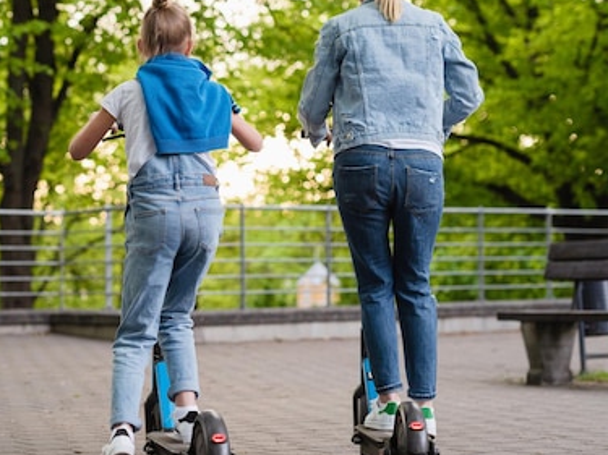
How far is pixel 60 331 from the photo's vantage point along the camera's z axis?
1713 cm

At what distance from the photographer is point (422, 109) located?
5329 millimetres

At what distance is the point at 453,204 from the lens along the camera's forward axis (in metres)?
26.3

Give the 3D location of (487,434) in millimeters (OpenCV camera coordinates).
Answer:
(893, 1012, 6862)

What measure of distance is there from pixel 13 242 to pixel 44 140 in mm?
1805

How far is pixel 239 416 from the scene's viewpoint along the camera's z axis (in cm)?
795

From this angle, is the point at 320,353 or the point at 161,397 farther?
the point at 320,353

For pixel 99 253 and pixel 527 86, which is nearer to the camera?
pixel 527 86

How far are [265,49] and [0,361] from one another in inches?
392

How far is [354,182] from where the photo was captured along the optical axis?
5277 mm

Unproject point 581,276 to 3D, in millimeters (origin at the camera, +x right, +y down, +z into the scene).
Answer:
(2042, 358, 10392)

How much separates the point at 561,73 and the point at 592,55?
0.54 meters

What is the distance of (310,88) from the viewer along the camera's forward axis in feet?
17.9

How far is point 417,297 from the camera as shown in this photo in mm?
5380

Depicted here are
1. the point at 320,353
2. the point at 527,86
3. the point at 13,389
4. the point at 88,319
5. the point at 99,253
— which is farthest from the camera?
the point at 99,253

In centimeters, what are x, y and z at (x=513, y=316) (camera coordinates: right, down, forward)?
(148, 63, 998)

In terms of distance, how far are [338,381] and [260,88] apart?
13848 mm

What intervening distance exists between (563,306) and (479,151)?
350 inches

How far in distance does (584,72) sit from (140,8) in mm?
6982

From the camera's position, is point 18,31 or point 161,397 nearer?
point 161,397

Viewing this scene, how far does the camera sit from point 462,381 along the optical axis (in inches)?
406

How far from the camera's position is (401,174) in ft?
17.2

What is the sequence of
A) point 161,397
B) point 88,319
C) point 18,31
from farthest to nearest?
1. point 18,31
2. point 88,319
3. point 161,397
